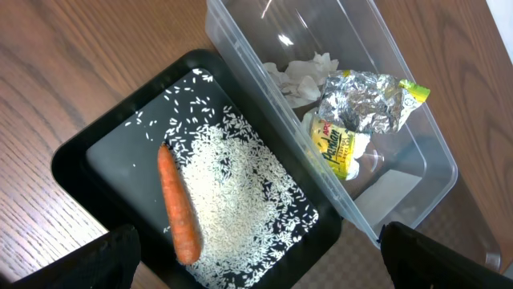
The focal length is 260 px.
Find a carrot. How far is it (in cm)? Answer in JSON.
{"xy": [180, 215], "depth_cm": 27.2}
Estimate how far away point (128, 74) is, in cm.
27.4
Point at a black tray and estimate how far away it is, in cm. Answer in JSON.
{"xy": [84, 169], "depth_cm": 26.5}
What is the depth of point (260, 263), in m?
0.327
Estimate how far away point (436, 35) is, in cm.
39.6
